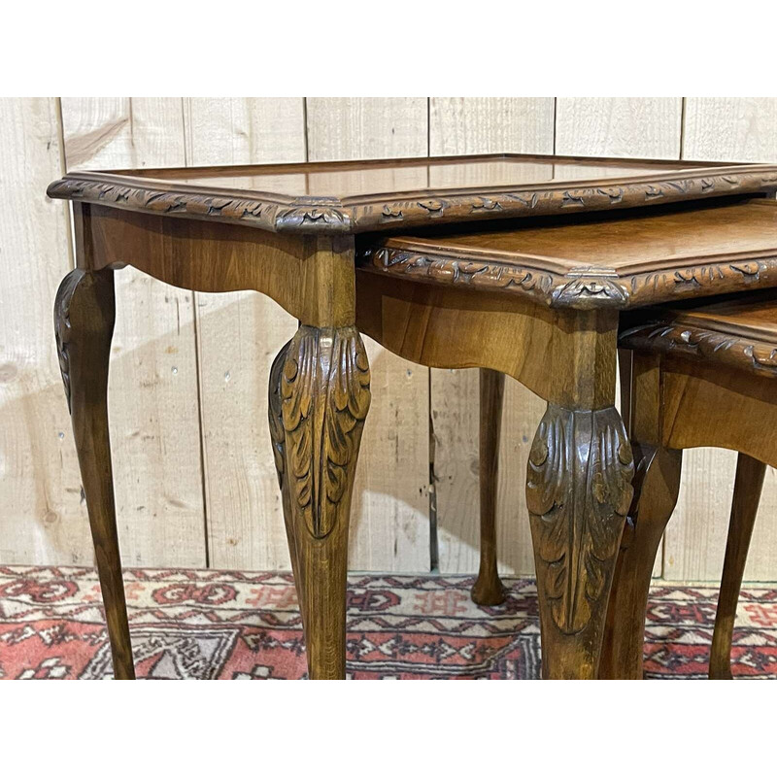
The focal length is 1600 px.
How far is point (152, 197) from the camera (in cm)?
117.9
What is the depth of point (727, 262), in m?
1.030
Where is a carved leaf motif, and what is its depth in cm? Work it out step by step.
Location: (577, 506)
Edges: (569, 632), (583, 411)
Apparent size = √((583 - 569)² + (632 - 411)²) = 221 px
Actual size ≈ 14.0 cm
Depth = focal length · actual size / apparent size = 1600 · 14.0 / 221 = 101.4 cm
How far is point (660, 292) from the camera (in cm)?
99.1
